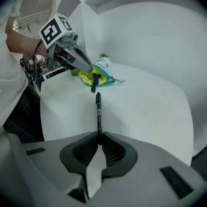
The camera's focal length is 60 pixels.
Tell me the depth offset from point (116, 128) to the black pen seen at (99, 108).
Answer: approx. 2.3 centimetres
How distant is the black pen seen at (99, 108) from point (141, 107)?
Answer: approx. 11.9 centimetres
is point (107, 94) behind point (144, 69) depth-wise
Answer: no
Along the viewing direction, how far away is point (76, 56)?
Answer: approx. 13.3 centimetres
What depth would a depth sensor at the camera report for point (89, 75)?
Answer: approx. 21.4 centimetres
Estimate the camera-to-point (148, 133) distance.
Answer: approx. 10.9 centimetres
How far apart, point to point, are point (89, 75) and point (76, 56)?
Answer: approx. 8.6 centimetres
